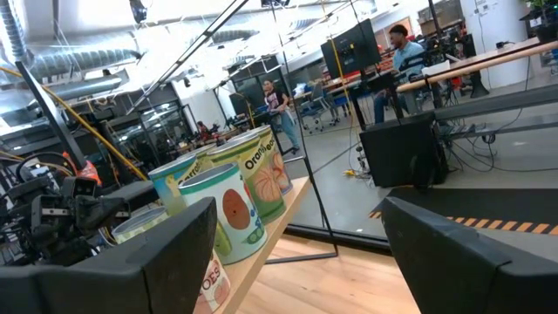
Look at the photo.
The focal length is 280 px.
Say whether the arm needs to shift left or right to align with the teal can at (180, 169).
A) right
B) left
B

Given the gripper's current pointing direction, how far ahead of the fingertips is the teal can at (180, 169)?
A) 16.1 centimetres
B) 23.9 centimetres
B

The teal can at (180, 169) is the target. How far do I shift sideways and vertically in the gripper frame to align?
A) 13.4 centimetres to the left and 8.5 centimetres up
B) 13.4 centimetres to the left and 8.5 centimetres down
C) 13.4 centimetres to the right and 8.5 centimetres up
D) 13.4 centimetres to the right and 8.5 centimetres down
B

